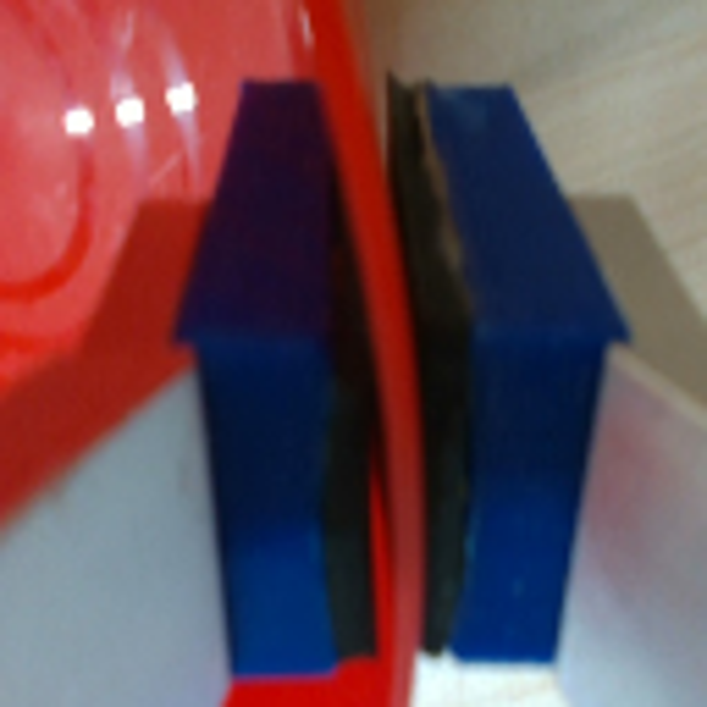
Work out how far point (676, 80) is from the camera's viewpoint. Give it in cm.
Approximately 13.3 cm.
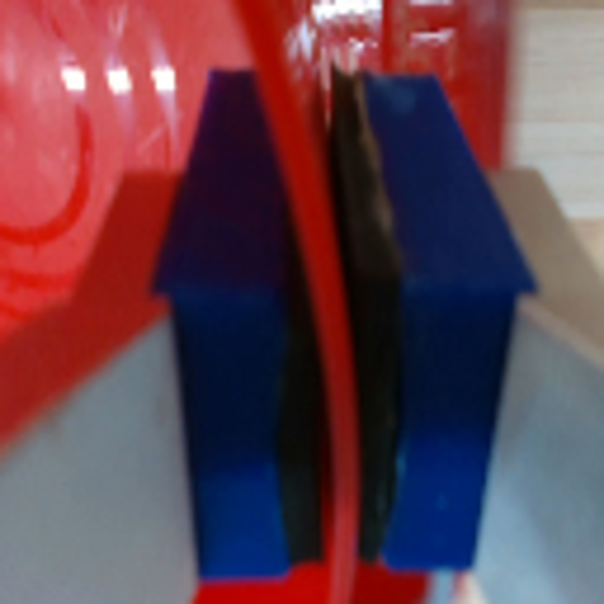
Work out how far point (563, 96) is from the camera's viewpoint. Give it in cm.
Approximately 27.1 cm.
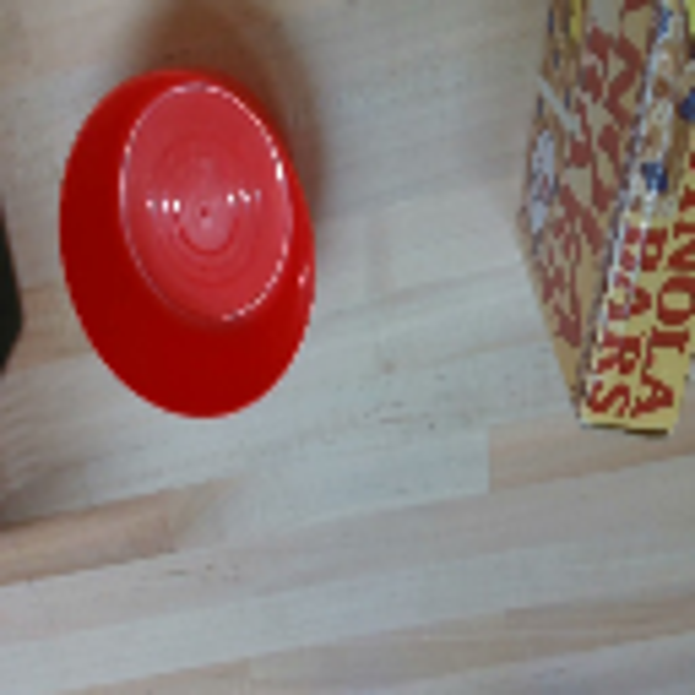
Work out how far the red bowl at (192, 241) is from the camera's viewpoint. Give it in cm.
Approximately 36.2 cm.
